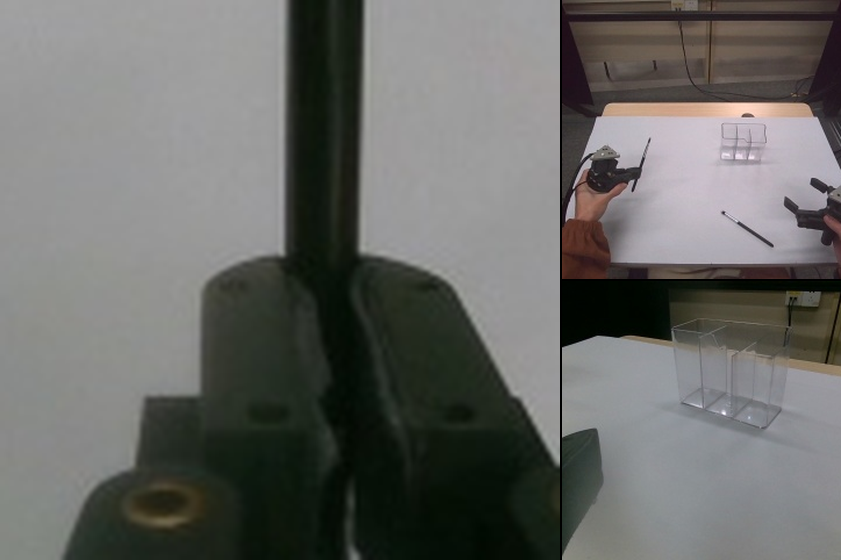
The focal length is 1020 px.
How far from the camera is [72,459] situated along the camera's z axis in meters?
0.178

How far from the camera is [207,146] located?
226 mm

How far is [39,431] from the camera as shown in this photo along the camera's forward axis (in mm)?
180

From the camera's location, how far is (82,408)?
18.4cm

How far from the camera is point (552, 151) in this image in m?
0.246

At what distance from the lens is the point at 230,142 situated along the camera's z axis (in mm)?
229

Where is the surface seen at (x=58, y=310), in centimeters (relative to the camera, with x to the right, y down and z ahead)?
(-4.3, 0.6, 19.5)

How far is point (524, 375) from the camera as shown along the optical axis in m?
0.207

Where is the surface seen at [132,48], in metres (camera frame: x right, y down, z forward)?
(-0.035, -0.055, 0.240)

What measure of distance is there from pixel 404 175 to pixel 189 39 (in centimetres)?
6.2

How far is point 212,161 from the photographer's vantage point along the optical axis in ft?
0.736

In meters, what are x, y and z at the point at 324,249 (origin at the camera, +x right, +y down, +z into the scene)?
(0.004, -0.003, 0.088)

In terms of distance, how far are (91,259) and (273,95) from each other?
0.212 feet

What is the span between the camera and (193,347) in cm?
19.6
